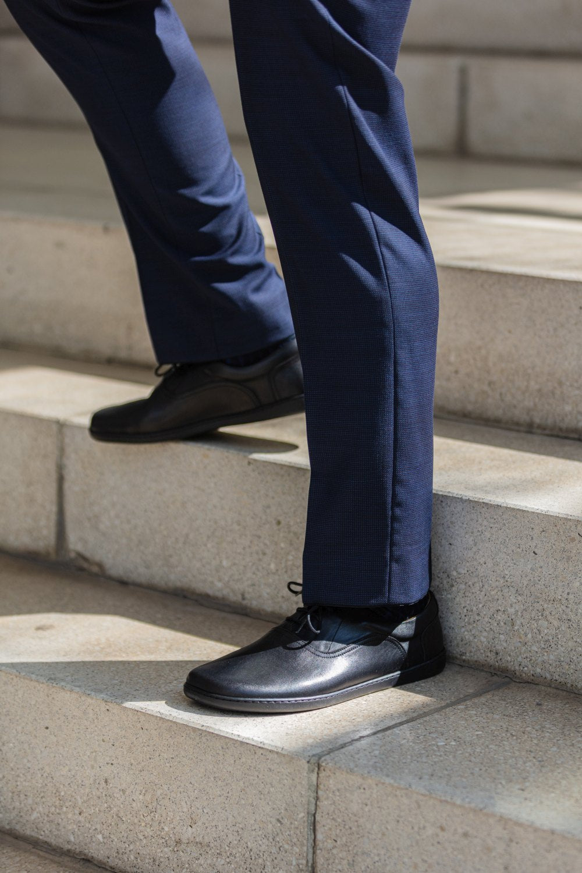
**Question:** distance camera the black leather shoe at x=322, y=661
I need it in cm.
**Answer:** It's roughly 195 cm from the lens.

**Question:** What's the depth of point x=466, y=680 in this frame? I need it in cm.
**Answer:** Its depth is about 205 cm.

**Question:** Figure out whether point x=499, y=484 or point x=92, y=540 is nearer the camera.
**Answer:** The nearer one is point x=499, y=484.

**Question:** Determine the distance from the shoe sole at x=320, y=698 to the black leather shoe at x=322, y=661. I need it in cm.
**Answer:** 4 cm

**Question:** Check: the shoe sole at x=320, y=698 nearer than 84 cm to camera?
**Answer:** No.

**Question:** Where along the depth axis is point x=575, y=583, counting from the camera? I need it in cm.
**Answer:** I'd say 200 cm.

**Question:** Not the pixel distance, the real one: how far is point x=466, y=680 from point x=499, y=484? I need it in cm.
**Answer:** Approximately 23 cm.

